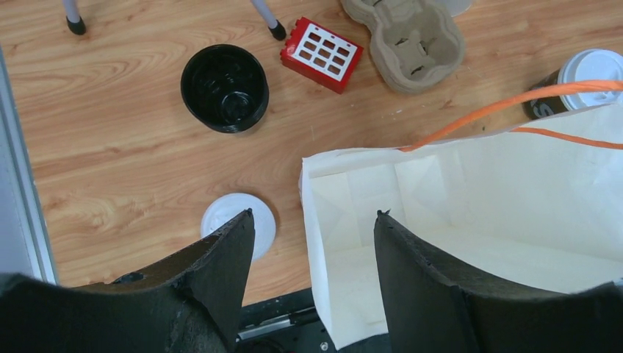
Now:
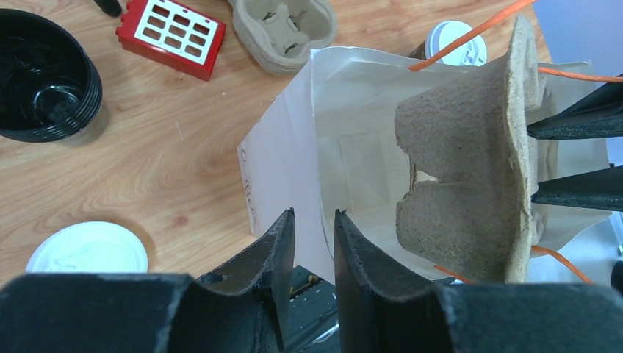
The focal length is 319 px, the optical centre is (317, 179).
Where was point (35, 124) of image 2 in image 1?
[222, 120]
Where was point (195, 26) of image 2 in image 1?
[339, 49]
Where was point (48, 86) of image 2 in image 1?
[233, 91]
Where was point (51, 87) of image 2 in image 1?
[235, 92]
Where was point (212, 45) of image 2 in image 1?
[350, 65]
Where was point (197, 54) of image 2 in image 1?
[337, 72]
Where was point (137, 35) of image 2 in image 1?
[294, 56]
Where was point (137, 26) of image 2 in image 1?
[295, 49]
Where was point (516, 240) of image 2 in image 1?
moved
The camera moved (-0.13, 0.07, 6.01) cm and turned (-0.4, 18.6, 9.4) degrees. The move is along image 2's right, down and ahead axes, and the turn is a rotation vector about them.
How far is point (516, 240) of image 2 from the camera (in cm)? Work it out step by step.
Match in image 1: it moved, so can't triangulate
Depth by eye ≈ 8.8 cm
